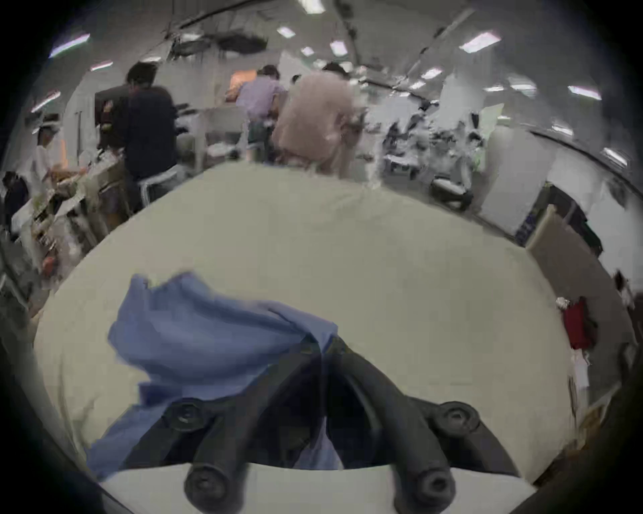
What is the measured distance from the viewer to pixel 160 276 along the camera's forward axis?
0.30 metres

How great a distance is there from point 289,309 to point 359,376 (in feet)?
0.81

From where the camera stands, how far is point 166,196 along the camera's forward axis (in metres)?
0.54

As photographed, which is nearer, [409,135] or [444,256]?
[444,256]

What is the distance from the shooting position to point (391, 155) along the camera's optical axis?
2965 millimetres

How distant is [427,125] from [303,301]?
3.62 m

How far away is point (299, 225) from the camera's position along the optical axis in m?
0.50

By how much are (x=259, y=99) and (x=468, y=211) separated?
339.3cm

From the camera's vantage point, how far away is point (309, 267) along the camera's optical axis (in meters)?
0.39

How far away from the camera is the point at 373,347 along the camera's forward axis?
0.909ft

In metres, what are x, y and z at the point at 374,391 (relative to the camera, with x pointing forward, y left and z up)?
(0.061, -0.020, -0.052)

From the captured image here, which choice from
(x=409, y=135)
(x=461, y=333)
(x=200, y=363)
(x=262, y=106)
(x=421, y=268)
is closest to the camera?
(x=200, y=363)

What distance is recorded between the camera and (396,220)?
0.63 metres

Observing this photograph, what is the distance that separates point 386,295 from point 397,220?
0.36 m

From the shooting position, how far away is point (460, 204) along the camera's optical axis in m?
2.25

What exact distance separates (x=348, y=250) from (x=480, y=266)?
1.627ft

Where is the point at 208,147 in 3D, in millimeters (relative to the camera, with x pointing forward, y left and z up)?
(1178, 900, 878)

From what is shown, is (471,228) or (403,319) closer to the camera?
(403,319)

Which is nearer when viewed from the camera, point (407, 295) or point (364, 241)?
point (407, 295)

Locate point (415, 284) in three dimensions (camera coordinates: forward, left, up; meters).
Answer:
(0.400, -0.214, -0.061)

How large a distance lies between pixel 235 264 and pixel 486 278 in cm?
73.2

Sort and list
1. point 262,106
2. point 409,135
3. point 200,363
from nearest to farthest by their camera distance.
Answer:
point 200,363 < point 262,106 < point 409,135

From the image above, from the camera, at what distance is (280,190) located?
648 millimetres
